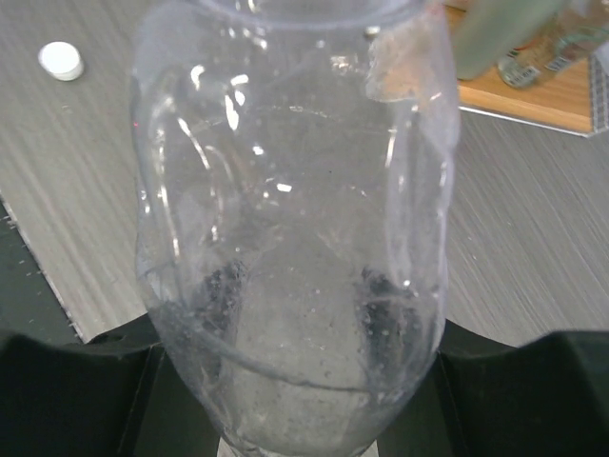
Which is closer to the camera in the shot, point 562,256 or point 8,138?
point 8,138

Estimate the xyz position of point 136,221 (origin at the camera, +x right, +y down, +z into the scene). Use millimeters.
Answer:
(-154, -6, 338)

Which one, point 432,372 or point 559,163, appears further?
point 559,163

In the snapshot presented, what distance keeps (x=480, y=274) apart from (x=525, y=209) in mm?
103

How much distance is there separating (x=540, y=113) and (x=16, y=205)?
56.5cm

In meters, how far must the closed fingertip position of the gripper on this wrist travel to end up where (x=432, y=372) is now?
0.087

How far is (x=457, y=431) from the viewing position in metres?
0.062

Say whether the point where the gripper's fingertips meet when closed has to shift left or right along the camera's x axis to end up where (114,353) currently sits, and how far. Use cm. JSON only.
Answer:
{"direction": "left", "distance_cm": 2.8}

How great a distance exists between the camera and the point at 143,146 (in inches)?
14.12

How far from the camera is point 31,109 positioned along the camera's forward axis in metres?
0.332

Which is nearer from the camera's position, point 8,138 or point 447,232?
point 8,138

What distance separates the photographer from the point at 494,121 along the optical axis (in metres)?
0.446

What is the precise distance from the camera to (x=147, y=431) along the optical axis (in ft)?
0.227

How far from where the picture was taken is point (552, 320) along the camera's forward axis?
421mm

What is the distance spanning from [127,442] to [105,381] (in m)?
0.020

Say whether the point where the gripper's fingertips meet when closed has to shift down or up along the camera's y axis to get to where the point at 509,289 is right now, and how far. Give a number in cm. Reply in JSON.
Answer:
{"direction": "down", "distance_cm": 5.1}

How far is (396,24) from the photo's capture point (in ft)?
1.394

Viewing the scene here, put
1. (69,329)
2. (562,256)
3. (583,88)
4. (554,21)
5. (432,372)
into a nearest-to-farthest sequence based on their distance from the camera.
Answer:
(432,372), (69,329), (554,21), (562,256), (583,88)

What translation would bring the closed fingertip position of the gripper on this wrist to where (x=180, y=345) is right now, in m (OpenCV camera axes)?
(-0.025, 0.008, -0.066)

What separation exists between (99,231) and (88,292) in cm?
5.4

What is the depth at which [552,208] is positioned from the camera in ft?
1.463

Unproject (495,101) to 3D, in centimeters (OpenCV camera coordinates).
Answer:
(22.4, -15.0, 43.7)

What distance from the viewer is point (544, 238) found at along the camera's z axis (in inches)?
17.18

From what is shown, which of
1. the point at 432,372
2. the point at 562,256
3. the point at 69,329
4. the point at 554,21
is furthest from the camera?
the point at 562,256

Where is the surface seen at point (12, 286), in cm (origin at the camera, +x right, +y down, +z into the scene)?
(-24.4, 4.8, 30.7)

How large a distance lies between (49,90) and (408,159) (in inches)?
14.20

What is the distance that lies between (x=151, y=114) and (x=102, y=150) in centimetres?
6.1
